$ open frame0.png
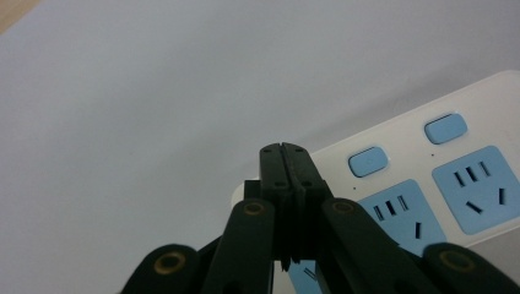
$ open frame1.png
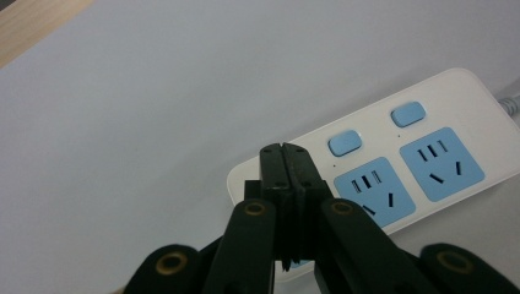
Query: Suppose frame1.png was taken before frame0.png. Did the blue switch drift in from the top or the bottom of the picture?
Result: the top
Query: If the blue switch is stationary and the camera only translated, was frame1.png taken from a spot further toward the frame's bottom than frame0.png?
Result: yes
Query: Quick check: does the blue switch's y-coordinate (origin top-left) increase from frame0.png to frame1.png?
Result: no
